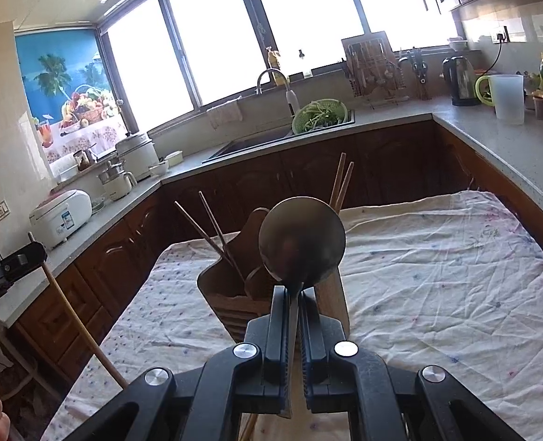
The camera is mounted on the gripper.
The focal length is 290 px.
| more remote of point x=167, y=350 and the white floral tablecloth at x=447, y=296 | Point x=167, y=350. |
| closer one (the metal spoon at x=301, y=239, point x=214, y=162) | The metal spoon at x=301, y=239. |
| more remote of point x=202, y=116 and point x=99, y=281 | Point x=202, y=116. |
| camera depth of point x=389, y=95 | 136.4 cm. |
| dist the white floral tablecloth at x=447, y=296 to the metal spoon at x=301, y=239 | 32.4 cm. |
